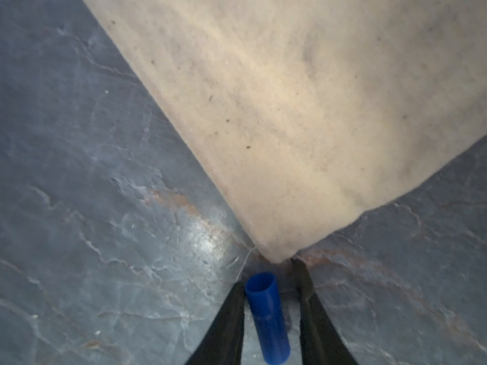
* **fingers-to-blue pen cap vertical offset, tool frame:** 0.2 cm down
